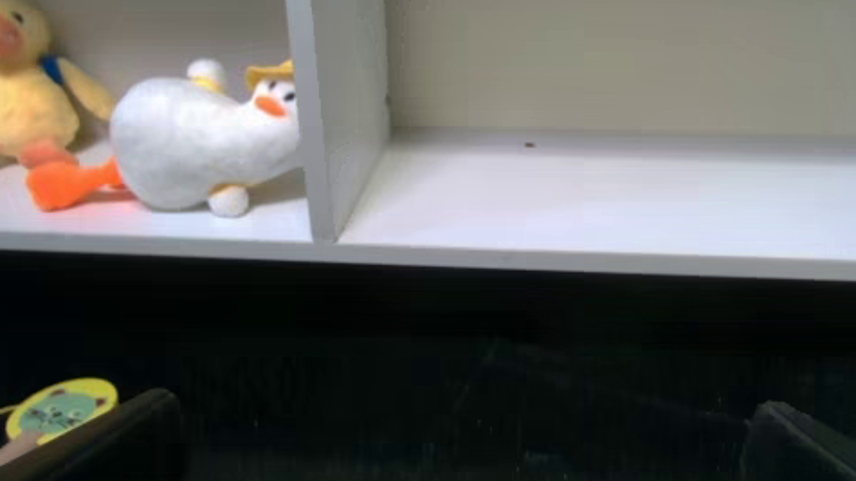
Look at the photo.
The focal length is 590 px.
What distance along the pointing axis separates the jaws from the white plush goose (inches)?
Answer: 9.7 inches
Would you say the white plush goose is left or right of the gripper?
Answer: Left
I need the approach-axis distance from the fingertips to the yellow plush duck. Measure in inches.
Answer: 12.3 inches
